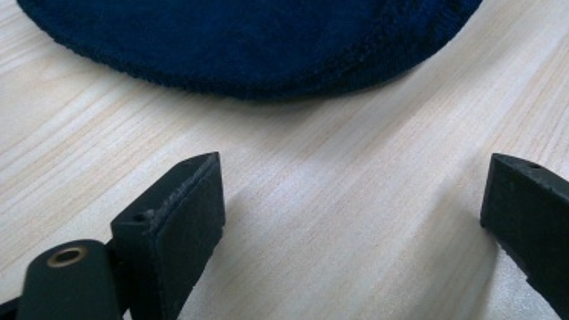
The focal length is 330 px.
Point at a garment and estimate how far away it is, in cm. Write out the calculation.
Pixel: (253, 29)
Opposite edges: (48, 33), (456, 33)
Apparent span = 456 − 48 = 408 px
Physical span ≈ 14.9 cm
Distance = focal length × physical span / apparent span = 330 × 14.9 / 408 = 12.1 cm
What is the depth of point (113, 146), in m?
0.12
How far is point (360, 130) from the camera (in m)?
0.12
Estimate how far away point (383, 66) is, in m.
0.12
